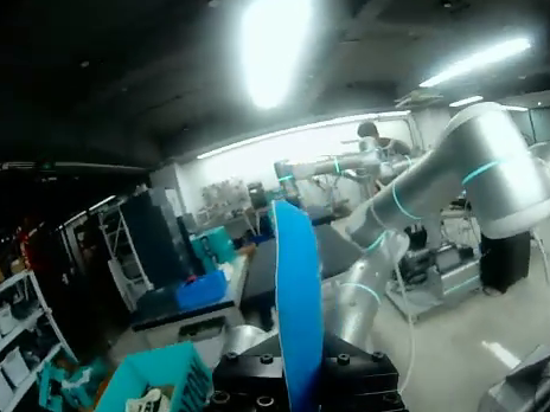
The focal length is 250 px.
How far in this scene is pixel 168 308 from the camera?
4.684 ft

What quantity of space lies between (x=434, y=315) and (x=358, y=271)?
5.271 feet

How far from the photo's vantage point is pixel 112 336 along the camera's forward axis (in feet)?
9.380

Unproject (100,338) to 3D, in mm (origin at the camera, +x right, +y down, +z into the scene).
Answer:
(-2716, 1801, 2685)

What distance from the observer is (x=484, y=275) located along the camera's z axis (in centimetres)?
147.2

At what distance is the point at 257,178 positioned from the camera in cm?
600.8

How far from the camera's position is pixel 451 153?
26.9cm

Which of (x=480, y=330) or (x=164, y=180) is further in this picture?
(x=164, y=180)

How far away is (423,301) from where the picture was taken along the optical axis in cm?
158.3

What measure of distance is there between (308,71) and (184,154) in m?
3.532

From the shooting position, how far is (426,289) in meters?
1.706

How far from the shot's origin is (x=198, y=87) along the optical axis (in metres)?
3.764

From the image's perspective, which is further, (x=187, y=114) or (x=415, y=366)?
(x=187, y=114)

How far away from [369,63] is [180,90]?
3.370m

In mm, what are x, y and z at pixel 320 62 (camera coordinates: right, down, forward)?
(658, -2385, 3573)

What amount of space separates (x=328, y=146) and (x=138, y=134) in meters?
4.422

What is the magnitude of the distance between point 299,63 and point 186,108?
2.295 m

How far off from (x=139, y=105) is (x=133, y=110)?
0.182 metres

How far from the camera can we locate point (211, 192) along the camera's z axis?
613.3cm

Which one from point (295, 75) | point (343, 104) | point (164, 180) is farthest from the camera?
point (164, 180)

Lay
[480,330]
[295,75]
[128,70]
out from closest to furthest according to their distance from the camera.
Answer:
[480,330], [128,70], [295,75]

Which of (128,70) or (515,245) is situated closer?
(515,245)

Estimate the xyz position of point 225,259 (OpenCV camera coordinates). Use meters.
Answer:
(-0.403, 0.426, 1.971)
